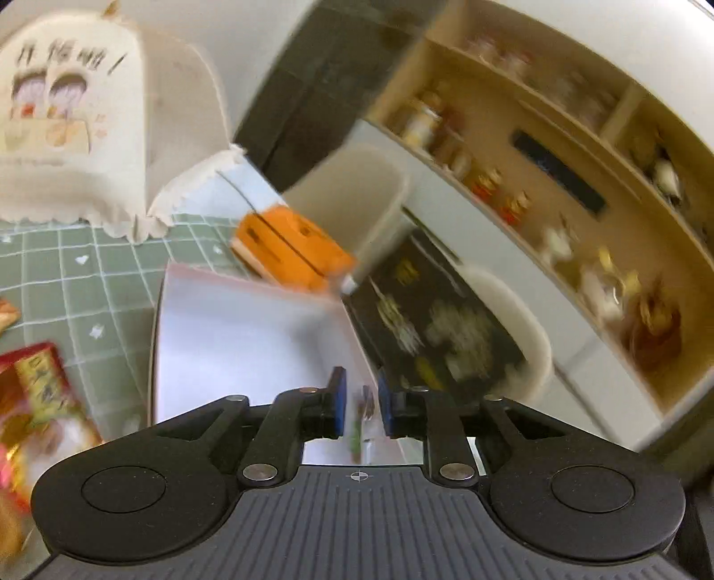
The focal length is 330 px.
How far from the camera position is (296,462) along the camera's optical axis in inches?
2.62

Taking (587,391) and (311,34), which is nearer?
(587,391)

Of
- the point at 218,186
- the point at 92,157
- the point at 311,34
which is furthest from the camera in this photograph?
the point at 311,34

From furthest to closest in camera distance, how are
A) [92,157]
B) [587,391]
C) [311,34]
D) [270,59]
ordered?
[270,59], [311,34], [587,391], [92,157]

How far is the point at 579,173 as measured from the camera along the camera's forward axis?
37.96 inches

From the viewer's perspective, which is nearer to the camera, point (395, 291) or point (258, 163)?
point (395, 291)

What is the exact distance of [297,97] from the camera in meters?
1.36

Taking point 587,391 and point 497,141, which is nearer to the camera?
point 587,391

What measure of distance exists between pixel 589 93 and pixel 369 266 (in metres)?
1.16

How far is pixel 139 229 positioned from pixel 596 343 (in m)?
1.15

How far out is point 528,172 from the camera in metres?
1.07

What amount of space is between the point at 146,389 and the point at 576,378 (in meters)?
1.11

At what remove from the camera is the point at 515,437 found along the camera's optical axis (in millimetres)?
69

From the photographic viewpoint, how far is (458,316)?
0.36 metres

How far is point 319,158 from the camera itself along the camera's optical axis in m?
1.33

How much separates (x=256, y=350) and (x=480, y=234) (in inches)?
34.74

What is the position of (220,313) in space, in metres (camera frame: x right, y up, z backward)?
(-0.134, -0.015, -0.308)

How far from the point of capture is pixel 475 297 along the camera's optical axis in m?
0.35

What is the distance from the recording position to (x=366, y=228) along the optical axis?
1075mm

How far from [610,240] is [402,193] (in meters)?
0.79

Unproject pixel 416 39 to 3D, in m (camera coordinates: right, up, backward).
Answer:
(0.233, 1.012, -1.006)

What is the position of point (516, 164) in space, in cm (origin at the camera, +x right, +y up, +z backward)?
(60.3, 50.3, -109.2)

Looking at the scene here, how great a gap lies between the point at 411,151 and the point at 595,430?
3.801ft
